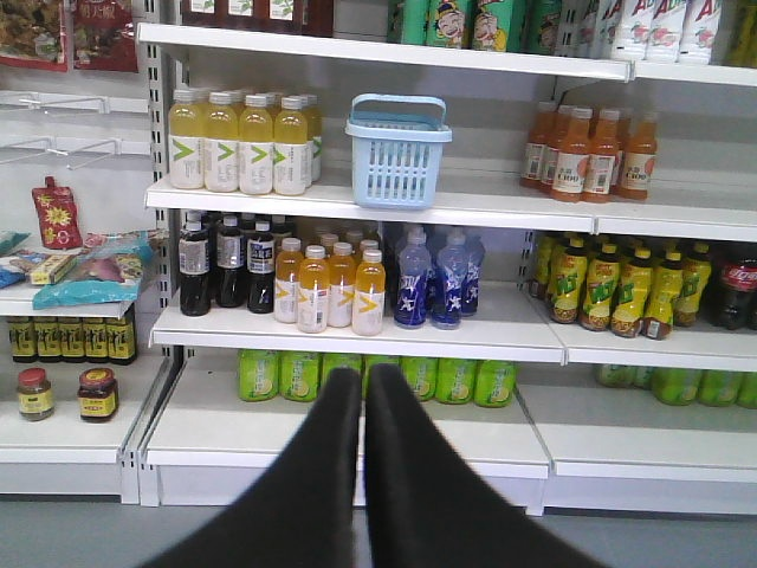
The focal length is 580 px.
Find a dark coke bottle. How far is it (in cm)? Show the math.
Pixel: (261, 263)
Opposite edges: (261, 221), (261, 312)
Size in pixels = 312 - 221 = 91 px
Physical size ~ 20.8 cm
Depth = focal length * physical size / size in pixels = 580 * 20.8 / 91 = 132.6 cm
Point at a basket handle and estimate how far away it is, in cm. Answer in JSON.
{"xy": [367, 97], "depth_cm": 105.2}
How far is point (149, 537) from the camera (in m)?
1.227
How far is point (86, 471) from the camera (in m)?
1.265
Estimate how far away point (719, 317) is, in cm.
143.5
